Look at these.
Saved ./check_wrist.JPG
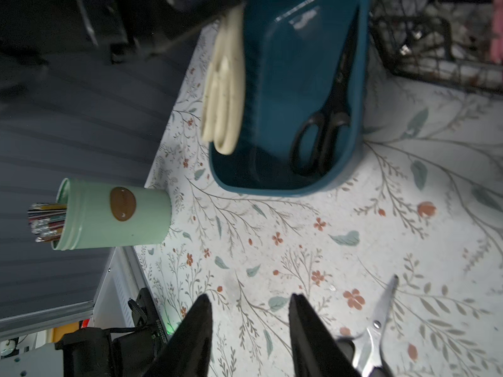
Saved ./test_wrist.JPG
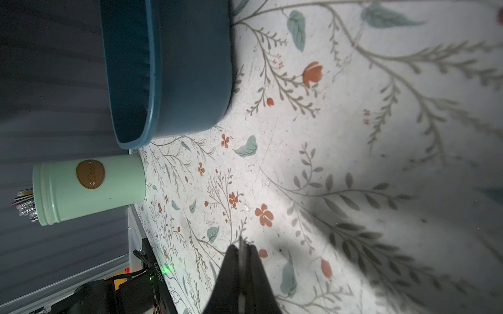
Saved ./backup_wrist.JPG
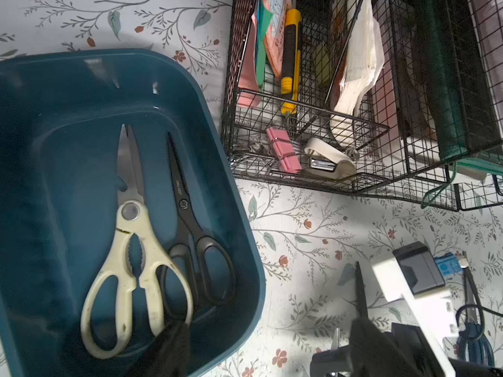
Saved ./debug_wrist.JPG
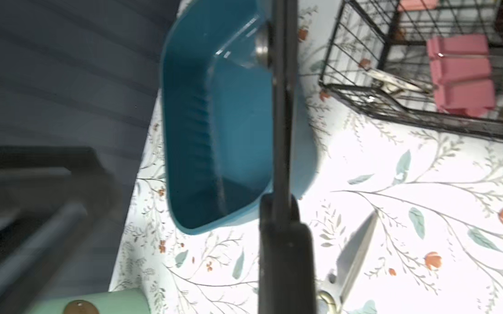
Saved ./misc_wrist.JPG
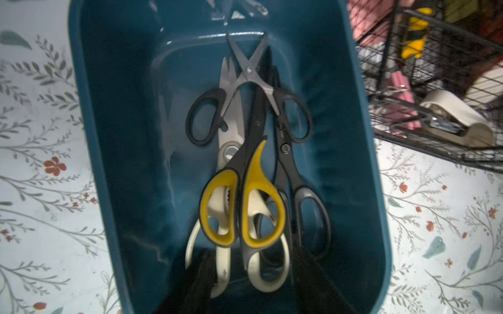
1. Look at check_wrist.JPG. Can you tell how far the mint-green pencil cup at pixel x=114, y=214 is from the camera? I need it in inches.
13.2 inches.
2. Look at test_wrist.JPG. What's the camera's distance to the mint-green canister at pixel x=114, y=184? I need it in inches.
The camera is 13.3 inches from the mint-green canister at pixel x=114, y=184.
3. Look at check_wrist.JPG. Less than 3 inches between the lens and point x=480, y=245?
nope
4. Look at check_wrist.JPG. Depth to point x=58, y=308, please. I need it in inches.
The depth is 22.6 inches.
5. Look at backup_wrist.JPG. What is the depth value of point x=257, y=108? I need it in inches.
It's about 12.1 inches away.
